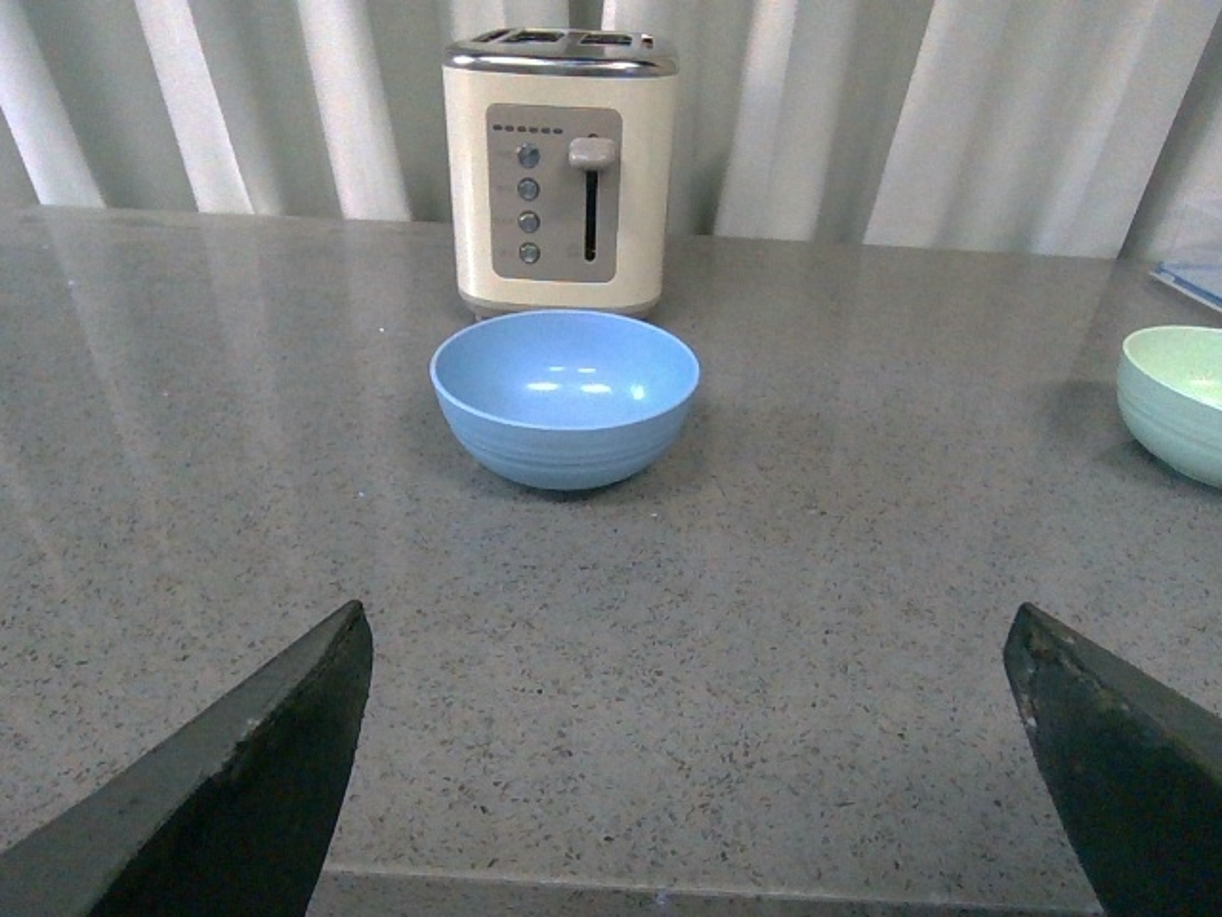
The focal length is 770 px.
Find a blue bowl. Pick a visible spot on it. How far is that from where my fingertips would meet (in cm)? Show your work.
Where the fingertips would meet: at (677, 630), depth: about 10.2 cm
Blue bowl: at (562, 400), depth: about 44.0 cm
Forward = object depth - fingertip depth = 44.0 - 10.2 = 33.8 cm
Right of the fingertips: about -3.7 cm
Down from the fingertips: about -6.1 cm
Straight-line distance = sqrt(forward^2 + right^2 + down^2) = sqrt(33.8^2 + (-3.7)^2 + (-6.1)^2) = 34.5 cm
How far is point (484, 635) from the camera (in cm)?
29.9
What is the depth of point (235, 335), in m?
0.545
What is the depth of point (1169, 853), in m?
0.075
